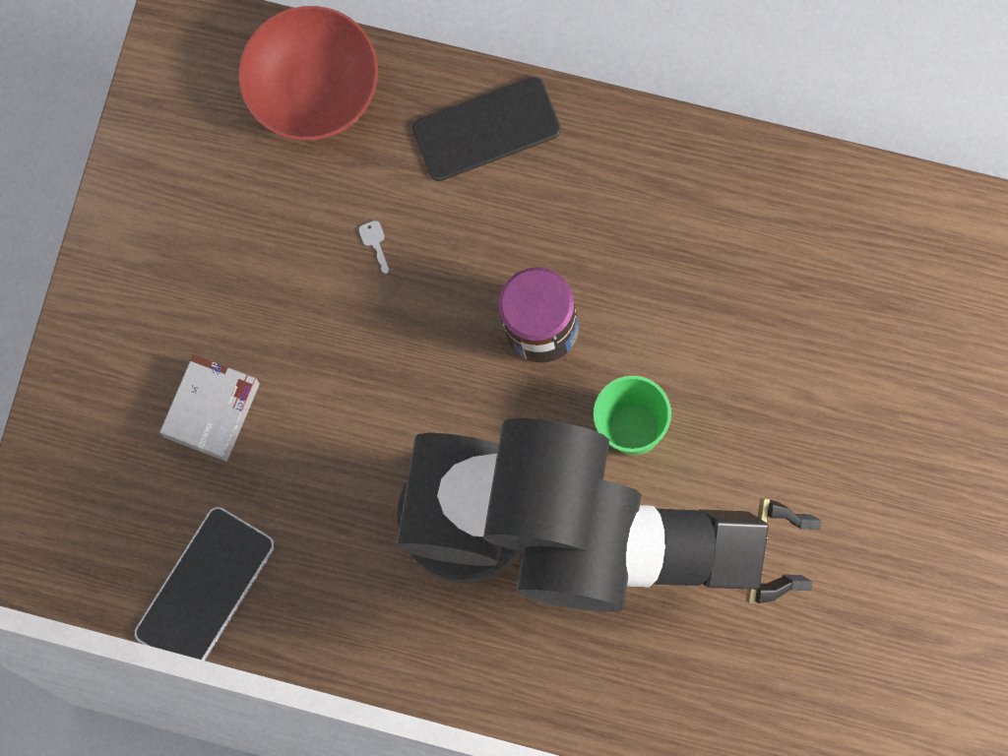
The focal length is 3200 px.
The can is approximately 7 centimeters in width.
